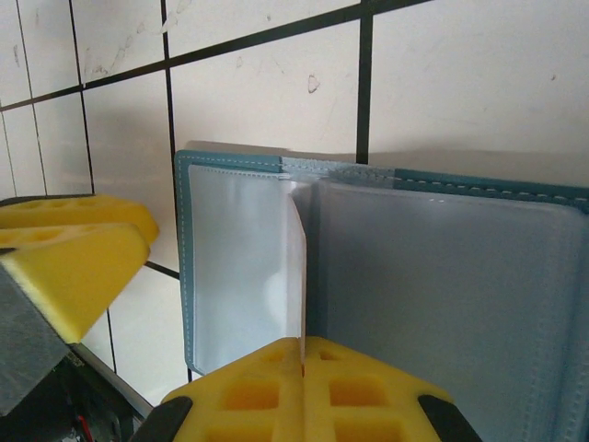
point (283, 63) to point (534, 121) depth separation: 41mm.
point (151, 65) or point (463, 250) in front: Point (463, 250).
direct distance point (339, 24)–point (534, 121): 58mm.
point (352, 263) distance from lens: 109mm.
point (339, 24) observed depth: 103mm.
